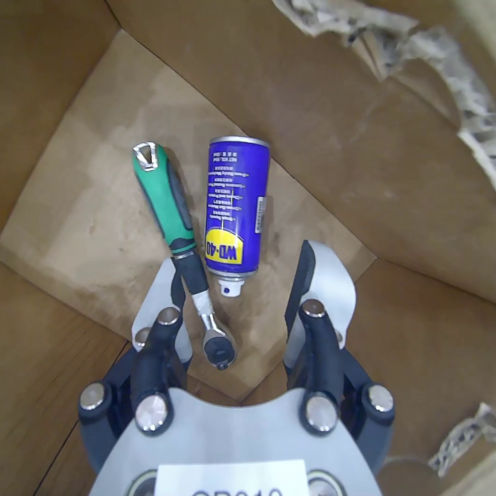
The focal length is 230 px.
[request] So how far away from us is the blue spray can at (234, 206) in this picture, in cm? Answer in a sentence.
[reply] The estimated depth of the blue spray can at (234, 206) from the camera is 15.1 cm.
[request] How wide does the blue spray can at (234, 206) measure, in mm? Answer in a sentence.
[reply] The estimated width of the blue spray can at (234, 206) is 40 mm.
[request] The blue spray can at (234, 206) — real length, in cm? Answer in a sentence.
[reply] Measured along its longest side, the blue spray can at (234, 206) is about 11.3 cm.
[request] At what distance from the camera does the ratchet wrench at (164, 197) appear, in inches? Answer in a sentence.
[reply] Relative to the camera, the ratchet wrench at (164, 197) sits at a depth of 6.5 in.
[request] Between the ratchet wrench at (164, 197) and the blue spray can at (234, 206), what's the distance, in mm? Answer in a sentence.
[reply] A straight line from the ratchet wrench at (164, 197) to the blue spray can at (234, 206) would be 54 mm long.
